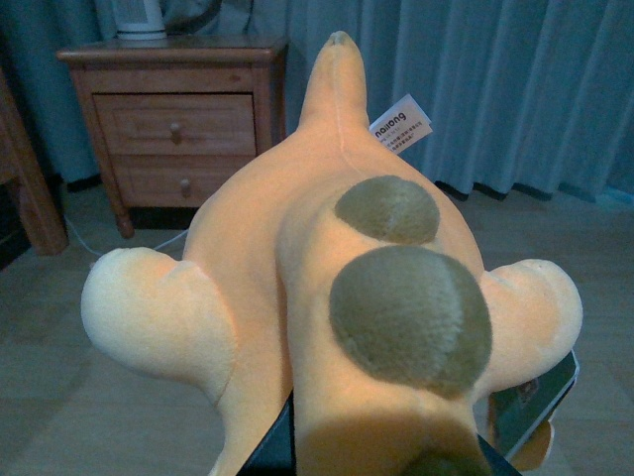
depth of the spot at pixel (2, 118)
90.3 centimeters
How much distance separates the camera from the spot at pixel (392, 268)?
6.4 centimeters
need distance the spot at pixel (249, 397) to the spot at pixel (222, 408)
1.3 centimeters
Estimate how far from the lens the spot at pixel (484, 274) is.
14.6 centimeters
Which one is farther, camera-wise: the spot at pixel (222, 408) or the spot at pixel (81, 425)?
The spot at pixel (81, 425)
